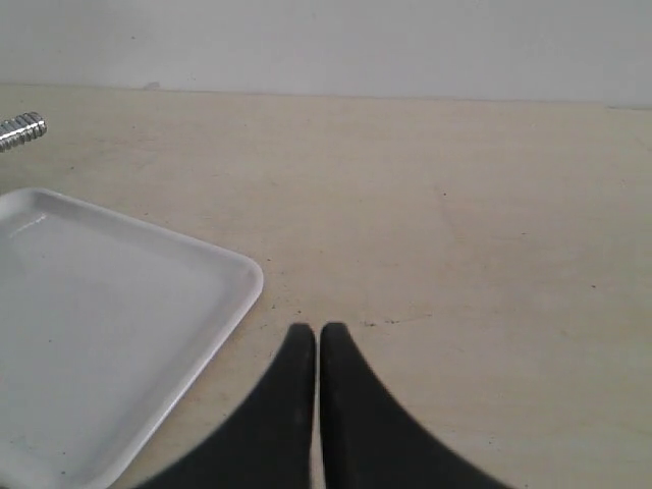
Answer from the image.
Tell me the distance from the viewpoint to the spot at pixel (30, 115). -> 19.0 inches
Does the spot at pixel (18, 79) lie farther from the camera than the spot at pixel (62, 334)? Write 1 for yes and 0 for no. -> 1
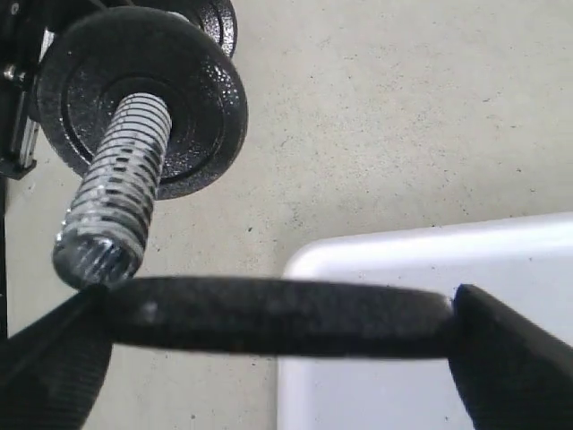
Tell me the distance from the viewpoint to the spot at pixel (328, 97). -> 12.4 inches
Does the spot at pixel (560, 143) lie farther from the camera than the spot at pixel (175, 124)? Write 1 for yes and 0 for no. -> 1
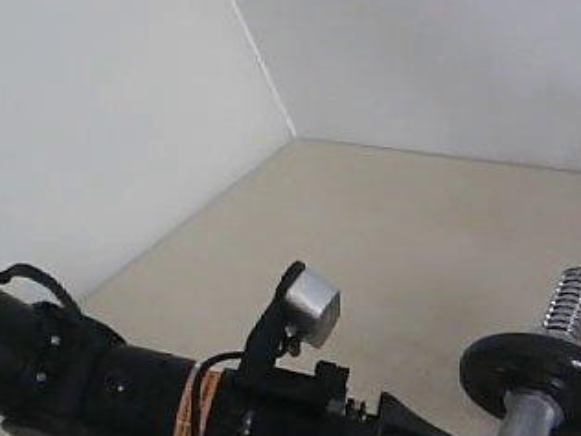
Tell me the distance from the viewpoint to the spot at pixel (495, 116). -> 34.6 inches
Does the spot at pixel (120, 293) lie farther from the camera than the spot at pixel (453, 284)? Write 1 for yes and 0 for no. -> 1
